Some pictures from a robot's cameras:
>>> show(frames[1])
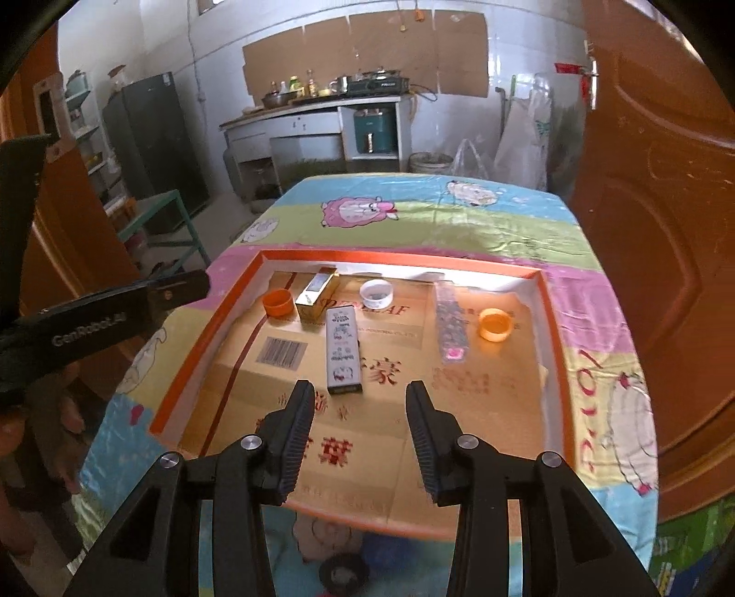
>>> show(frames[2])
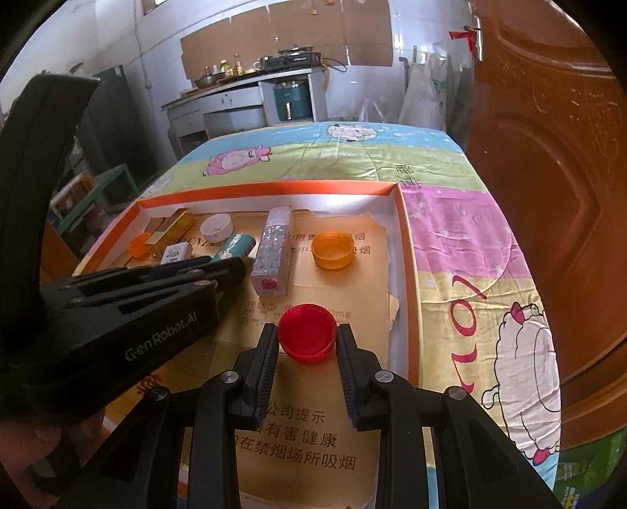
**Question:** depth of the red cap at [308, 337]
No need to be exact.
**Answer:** 0.12 meters

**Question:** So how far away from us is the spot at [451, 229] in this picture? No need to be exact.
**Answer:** 0.19 meters

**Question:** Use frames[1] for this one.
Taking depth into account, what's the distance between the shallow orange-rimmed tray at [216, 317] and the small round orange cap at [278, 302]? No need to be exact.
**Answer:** 0.06 meters

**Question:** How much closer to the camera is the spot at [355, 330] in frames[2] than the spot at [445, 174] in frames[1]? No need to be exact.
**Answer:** 1.29 meters

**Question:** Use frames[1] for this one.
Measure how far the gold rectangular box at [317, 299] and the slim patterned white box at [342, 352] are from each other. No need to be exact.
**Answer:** 0.07 meters

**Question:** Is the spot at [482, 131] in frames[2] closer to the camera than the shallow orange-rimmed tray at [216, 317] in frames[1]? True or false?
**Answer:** False

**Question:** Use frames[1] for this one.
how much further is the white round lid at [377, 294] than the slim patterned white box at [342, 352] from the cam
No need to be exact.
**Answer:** 0.06 meters

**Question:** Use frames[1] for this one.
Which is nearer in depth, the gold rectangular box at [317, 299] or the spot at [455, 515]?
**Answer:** The spot at [455, 515]

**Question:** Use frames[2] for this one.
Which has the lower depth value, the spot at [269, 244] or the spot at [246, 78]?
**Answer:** The spot at [269, 244]

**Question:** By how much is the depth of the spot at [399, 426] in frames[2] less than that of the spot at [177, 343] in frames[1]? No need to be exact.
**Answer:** 0.21 meters

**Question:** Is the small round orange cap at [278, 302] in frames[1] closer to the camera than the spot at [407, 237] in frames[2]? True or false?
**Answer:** False

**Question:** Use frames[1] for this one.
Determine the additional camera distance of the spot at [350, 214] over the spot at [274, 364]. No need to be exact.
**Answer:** 0.18 meters

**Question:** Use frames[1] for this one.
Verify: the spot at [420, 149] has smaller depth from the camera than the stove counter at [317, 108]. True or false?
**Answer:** False

